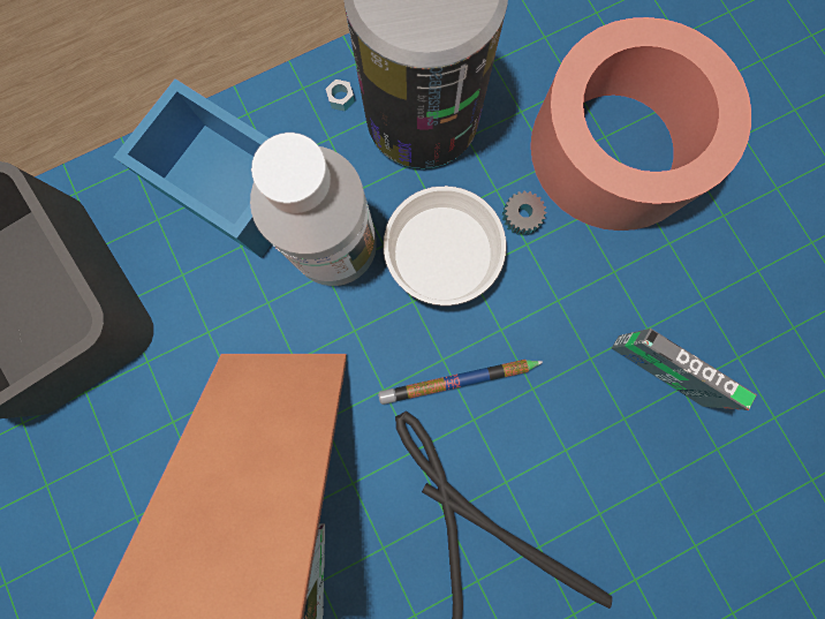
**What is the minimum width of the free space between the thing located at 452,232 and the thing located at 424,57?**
2.1 centimeters

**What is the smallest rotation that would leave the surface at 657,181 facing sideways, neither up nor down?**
90°

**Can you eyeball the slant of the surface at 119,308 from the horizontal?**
90°

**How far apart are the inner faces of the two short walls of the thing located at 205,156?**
7.5 centimeters

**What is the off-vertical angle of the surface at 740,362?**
90°

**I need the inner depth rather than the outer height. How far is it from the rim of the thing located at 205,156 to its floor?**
3.8 centimeters

